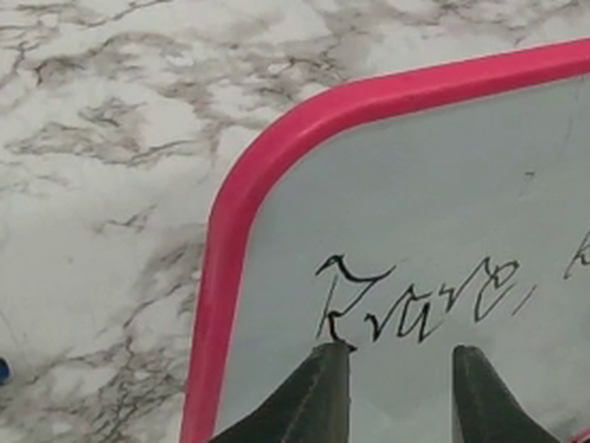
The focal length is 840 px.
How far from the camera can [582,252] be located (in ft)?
0.81

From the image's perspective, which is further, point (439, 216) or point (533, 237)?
point (533, 237)

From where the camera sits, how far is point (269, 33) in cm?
53.3

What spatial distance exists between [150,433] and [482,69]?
28.2 cm

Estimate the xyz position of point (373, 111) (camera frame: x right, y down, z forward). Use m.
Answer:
(0.014, -0.019, 0.147)

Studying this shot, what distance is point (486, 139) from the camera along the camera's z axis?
0.17m

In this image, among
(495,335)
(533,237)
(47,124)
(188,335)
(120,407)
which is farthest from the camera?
(47,124)

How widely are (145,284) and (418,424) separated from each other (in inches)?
7.68

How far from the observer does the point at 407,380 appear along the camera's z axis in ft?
0.78

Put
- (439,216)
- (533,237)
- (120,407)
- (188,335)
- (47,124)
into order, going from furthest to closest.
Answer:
1. (47,124)
2. (188,335)
3. (120,407)
4. (533,237)
5. (439,216)

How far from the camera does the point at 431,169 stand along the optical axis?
0.17 m

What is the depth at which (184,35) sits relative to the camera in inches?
20.03

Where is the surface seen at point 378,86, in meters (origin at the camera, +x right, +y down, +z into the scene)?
(0.015, -0.024, 0.148)

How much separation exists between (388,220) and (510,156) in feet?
0.11

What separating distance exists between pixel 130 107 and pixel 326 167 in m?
0.34

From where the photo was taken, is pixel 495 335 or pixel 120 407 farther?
pixel 120 407

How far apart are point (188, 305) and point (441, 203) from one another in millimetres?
263

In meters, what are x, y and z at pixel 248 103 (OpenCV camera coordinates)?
(-0.025, -0.068, 0.500)

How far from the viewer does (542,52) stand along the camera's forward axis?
0.17 m

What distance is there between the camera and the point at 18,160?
0.44m

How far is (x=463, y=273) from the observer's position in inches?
8.32

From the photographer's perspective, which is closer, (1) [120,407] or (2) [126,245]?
(1) [120,407]

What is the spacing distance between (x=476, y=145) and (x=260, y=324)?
0.191 feet
